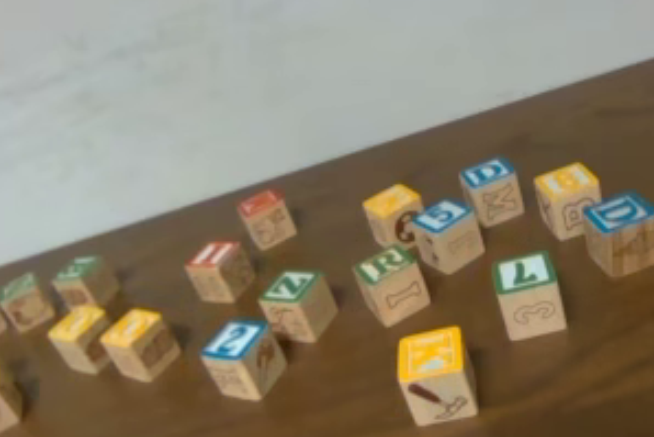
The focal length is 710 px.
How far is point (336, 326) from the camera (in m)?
0.42
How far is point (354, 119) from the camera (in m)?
0.61
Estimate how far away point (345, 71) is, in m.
0.59
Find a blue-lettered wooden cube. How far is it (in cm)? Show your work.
Pixel: (622, 218)
Edges: (616, 195), (629, 273)
Apparent size = sqrt((629 - 616)^2 + (273 - 195)^2) = 79 px
Physical size ≈ 4.2 cm
Distance from the camera = focal length * physical size / apparent size = 710 * 4.2 / 79 = 37.7 cm
